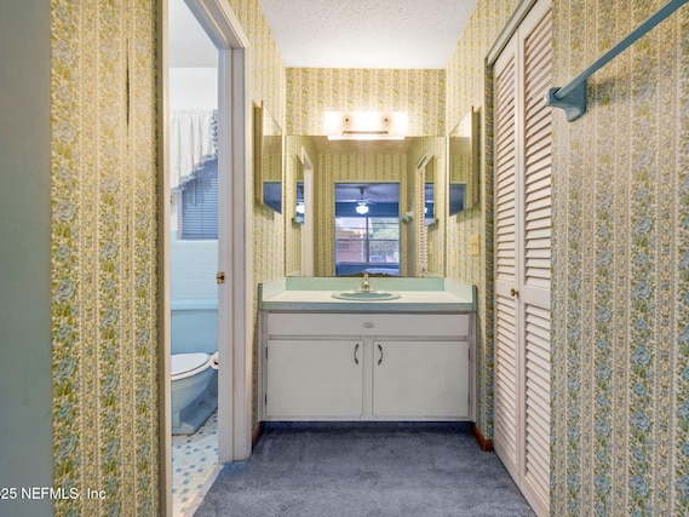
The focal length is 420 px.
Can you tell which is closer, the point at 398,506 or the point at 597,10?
the point at 597,10

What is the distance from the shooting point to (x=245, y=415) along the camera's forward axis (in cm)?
202

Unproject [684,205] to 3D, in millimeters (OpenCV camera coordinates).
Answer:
(639, -100, 757)

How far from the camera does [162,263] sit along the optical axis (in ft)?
3.95

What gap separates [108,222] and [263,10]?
1.75 meters

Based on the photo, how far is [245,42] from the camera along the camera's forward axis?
192 cm

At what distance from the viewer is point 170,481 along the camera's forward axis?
1.26 meters

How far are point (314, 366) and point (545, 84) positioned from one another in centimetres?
167

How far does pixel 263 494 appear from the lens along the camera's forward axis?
68.8 inches

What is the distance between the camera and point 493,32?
6.25 ft

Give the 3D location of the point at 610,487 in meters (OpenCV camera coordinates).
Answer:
(0.65, 0.56, 0.99)

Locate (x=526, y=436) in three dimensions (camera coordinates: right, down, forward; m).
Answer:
(0.73, 0.72, 1.64)

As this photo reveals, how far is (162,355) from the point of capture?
47.7 inches

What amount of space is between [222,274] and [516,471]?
155 centimetres

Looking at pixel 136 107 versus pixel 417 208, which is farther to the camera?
pixel 417 208

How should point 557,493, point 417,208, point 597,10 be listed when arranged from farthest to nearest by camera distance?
point 417,208 > point 557,493 > point 597,10

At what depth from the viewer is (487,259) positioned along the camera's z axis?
201 cm

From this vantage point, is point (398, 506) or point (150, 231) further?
point (398, 506)

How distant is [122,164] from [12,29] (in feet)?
1.12

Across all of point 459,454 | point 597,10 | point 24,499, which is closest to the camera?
point 24,499

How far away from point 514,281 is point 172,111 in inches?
105

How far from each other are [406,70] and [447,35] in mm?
455

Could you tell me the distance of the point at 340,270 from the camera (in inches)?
108
